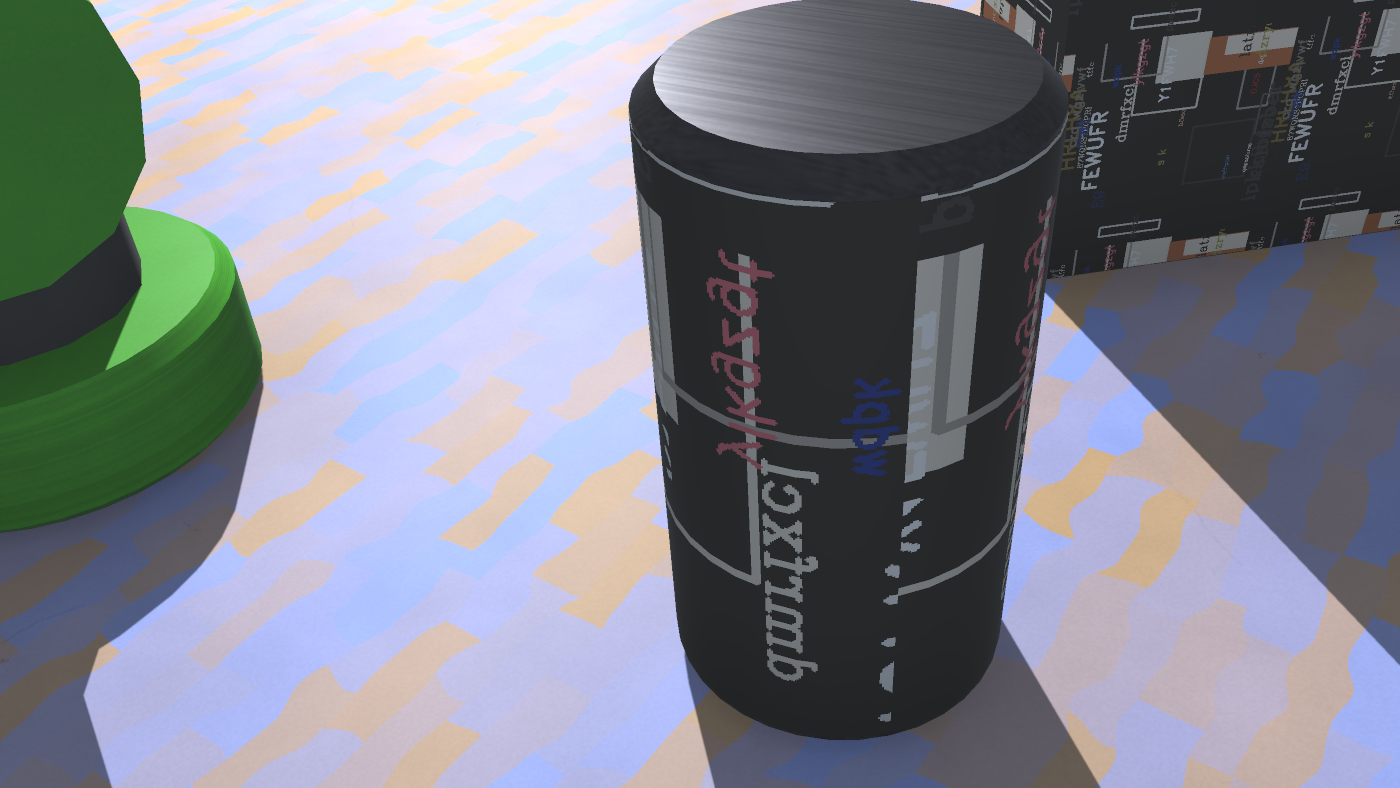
Guess how far the spot at pixel (822, 231) is from the lens. Tell me briefly.
Answer: The depth is 16.9 cm.
please estimate depth for the spot at pixel (825, 230)
Tell me briefly.
Answer: I'd estimate 16.8 cm.
Checking: how far is the can at pixel (844, 345) from my camera right now? Tell me briefly.
Answer: Somewhere near 17.9 cm.
What's the straight distance from the spot at pixel (630, 102) over to the spot at pixel (825, 230)? Tell me briefly.
Answer: Somewhere around 4.2 cm.
From this vantage point, how far off is the spot at pixel (904, 741)? Tell me briefly.
Answer: Roughly 23.8 cm.
So how far is the can at pixel (844, 345) from the spot at pixel (904, 741)? Tell me briefly.
Answer: The distance is about 9.5 cm.
Compute the norm of the vector from the spot at pixel (104, 250) to the spot at pixel (822, 231). Tell me briefly.
Answer: Approximately 20.9 cm.
If I'm looking through this camera, how far away is the spot at pixel (104, 250)? Tell me briefly.
Answer: I'd estimate 30.2 cm.
